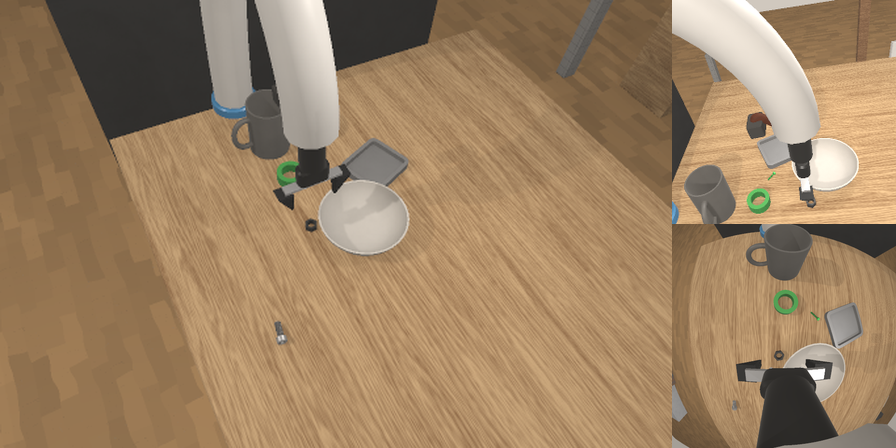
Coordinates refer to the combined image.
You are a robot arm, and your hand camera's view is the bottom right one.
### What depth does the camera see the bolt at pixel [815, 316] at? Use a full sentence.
The camera depth at the bolt at pixel [815, 316] is 22.3 cm.

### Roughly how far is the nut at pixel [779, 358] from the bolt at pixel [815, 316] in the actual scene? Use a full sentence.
The distance separating the nut at pixel [779, 358] and the bolt at pixel [815, 316] is roughly 12.1 cm.

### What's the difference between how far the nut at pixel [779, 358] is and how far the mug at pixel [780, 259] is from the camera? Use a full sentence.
The distance from the camera to the nut at pixel [779, 358] minus the distance to the mug at pixel [780, 259] comes out to 9.6 cm.

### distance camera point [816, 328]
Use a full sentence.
Relative to the camera, point [816, 328] sits at a depth of 23.1 cm.

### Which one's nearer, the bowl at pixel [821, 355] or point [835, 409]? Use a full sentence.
Of the two, the bowl at pixel [821, 355] and point [835, 409], the one nearest the camera is the bowl at pixel [821, 355].

